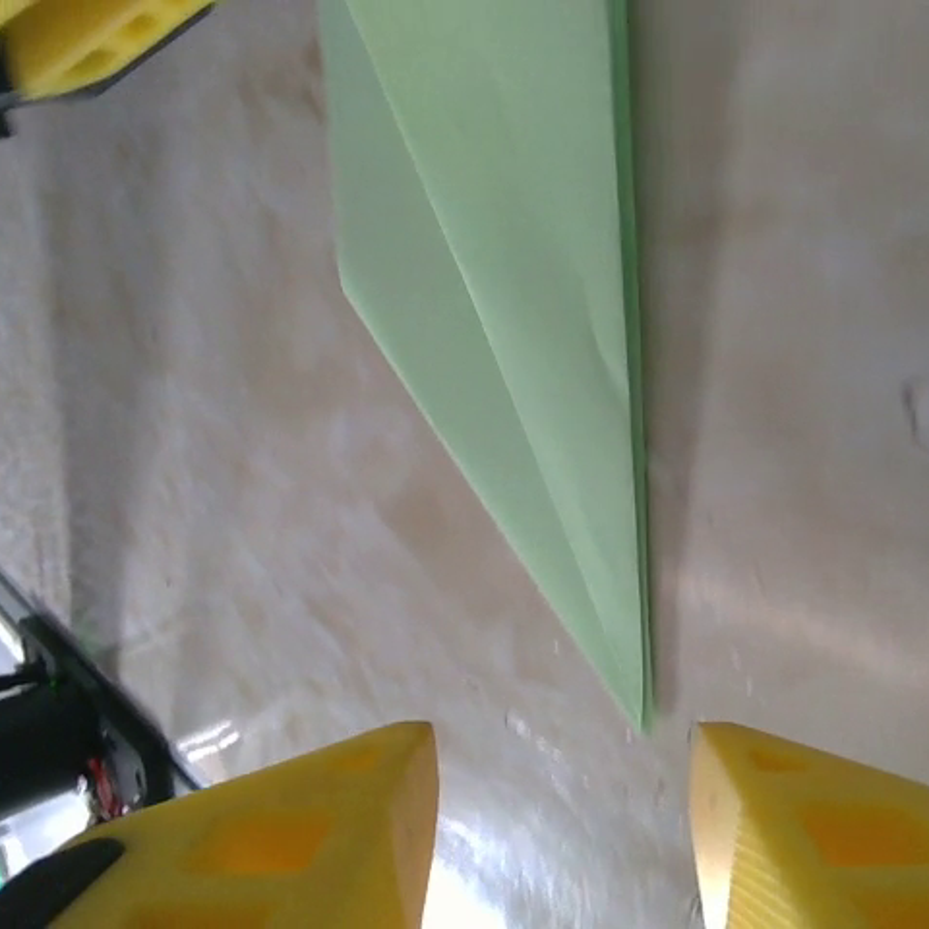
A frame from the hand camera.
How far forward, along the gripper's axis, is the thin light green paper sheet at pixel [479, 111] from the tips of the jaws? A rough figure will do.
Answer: Approximately 11 centimeters
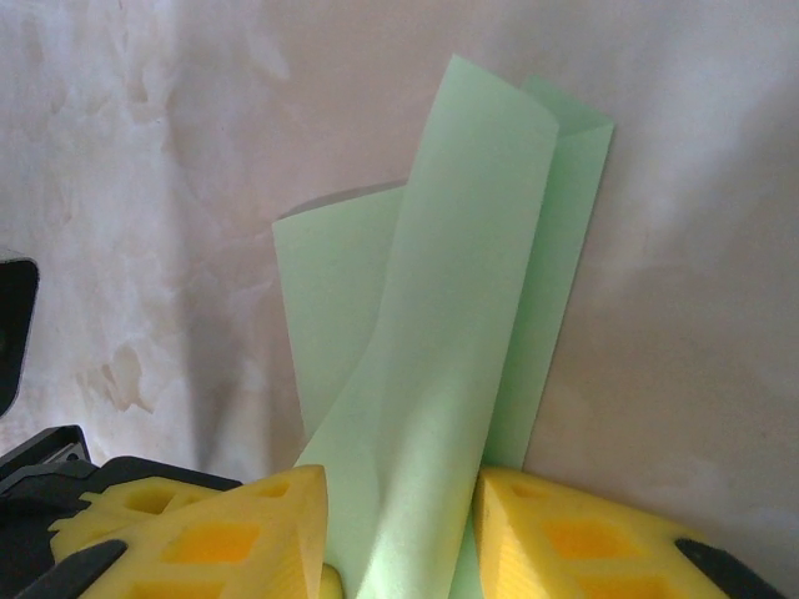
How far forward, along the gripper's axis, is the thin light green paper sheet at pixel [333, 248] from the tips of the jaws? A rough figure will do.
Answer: Approximately 4 centimeters
